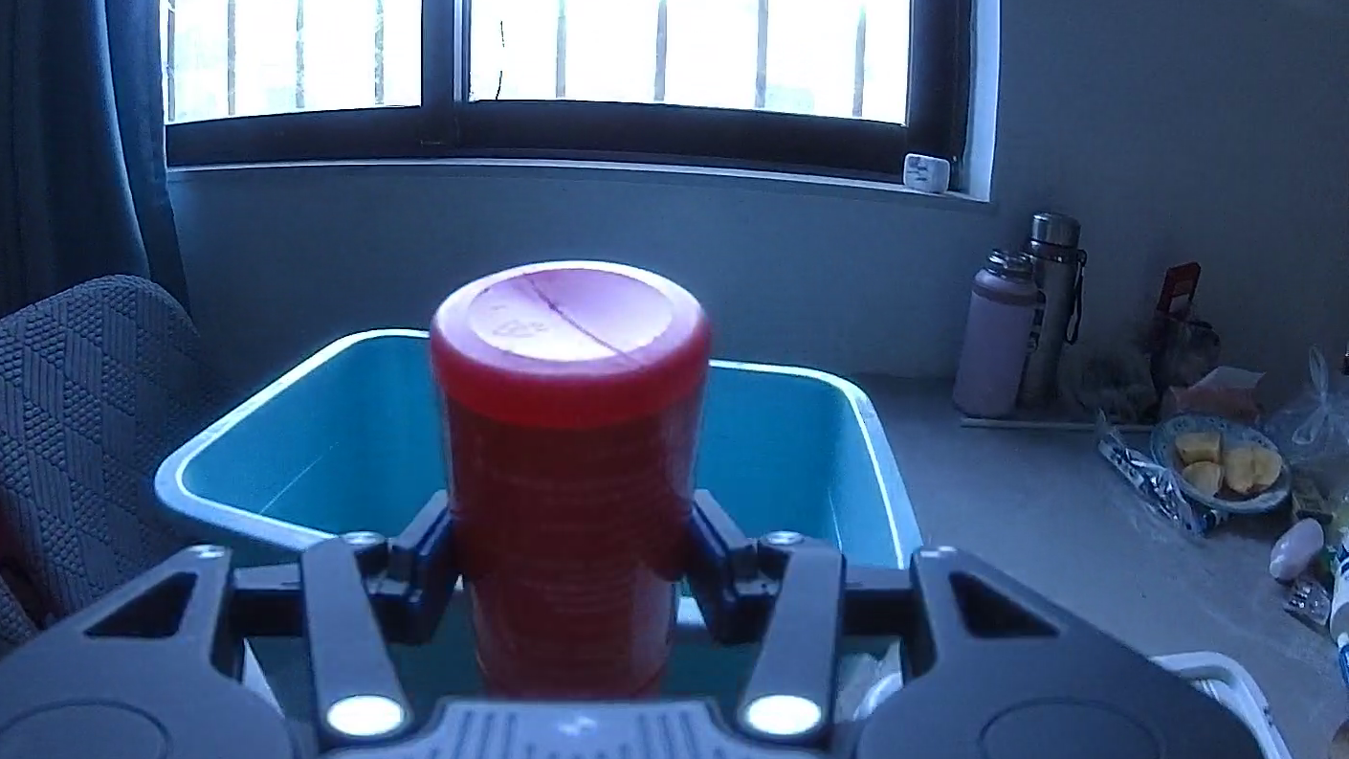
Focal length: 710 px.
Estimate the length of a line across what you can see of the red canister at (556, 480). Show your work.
True size ≈ 3.7 cm
Endpoints: (450, 480), (692, 480)
Apparent size = 692 - 450 = 242 px
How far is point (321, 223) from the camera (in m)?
0.928
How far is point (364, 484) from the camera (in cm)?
43.1
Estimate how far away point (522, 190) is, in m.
0.874
